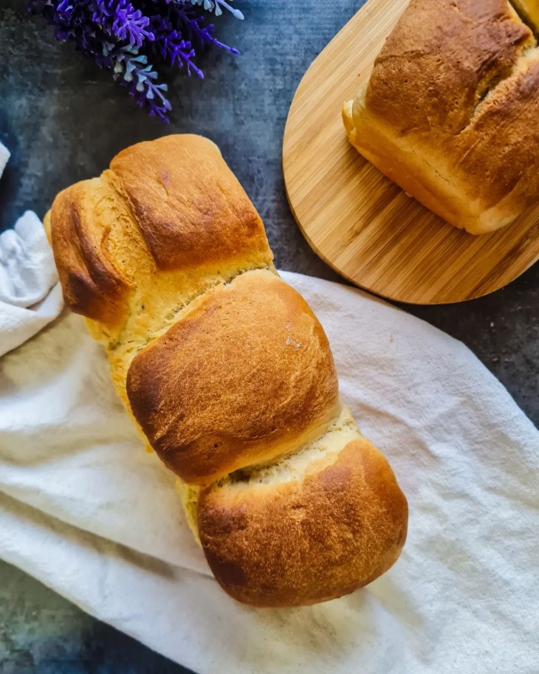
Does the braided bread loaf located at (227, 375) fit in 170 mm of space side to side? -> Yes.
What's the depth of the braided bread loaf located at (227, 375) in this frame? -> Approximately 43.1 cm.
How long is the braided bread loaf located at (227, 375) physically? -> Somewhere around 23.5 cm.
